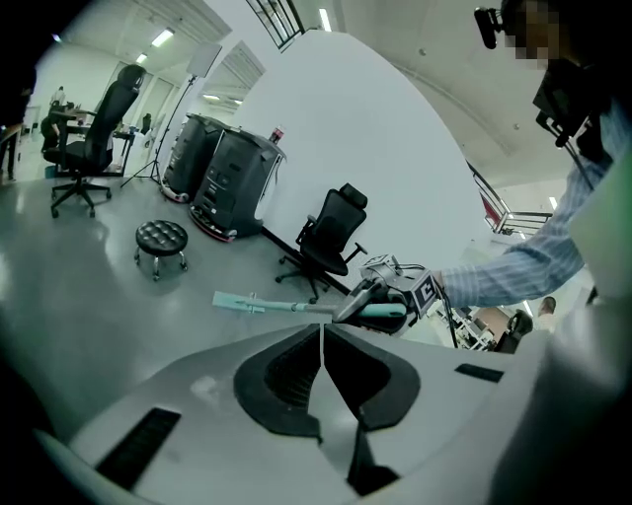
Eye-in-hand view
If you measured straight from the spot at (x=292, y=319) to the black office chair at (x=331, y=237) with a ruler, what would you get, in cm? Digits only.
96
From the camera, how far is the black office chair at (x=331, y=237), in cm? Digits only.
168
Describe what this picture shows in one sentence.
A fisheye view over a pale gripper with black pads shows a person reaching in from the right with a handheld device near a light teal tool, in a bright room with office chairs, a stool and large dark wheeled machines.
What's the 3D distance the spot at (x=431, y=174) to the spot at (x=221, y=225), in cm? Digits only.
241
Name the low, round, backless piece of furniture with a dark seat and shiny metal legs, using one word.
Stool
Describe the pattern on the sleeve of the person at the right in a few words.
Blue and white stripes
